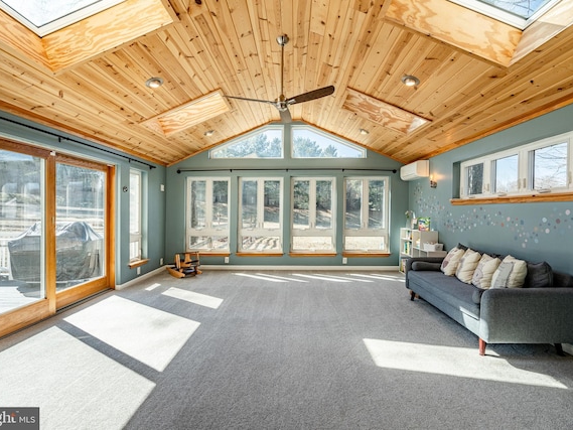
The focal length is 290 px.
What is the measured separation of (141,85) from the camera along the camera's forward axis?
331cm

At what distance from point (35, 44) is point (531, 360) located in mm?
5008

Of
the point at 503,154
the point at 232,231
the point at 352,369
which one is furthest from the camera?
the point at 232,231

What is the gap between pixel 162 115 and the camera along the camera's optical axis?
422 cm

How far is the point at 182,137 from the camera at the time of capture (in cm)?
530

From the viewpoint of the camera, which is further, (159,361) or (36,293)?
(36,293)

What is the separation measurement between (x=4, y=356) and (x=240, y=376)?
2078mm

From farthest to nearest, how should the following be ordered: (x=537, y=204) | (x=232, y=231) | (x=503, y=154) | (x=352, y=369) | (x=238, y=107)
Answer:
(x=232, y=231)
(x=238, y=107)
(x=503, y=154)
(x=537, y=204)
(x=352, y=369)

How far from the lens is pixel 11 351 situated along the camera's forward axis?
2.67 metres

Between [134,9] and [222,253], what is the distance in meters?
4.85

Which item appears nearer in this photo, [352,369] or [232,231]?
[352,369]

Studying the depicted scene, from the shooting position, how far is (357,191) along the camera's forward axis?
6.59 m

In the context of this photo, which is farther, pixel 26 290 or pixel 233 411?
pixel 26 290

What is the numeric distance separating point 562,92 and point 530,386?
2.55m

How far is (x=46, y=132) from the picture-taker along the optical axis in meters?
3.45

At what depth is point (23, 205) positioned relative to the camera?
3326 mm

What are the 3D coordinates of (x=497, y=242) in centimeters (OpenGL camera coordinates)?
(270, -35, -369)

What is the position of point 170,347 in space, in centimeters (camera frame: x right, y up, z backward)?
(-109, -125, -278)

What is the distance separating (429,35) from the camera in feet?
7.78

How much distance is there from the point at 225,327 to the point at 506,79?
3.74 metres

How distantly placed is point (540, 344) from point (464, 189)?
251 centimetres

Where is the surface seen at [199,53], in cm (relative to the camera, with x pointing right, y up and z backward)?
(-91, 169, -310)

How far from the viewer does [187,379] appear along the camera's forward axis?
2263 millimetres
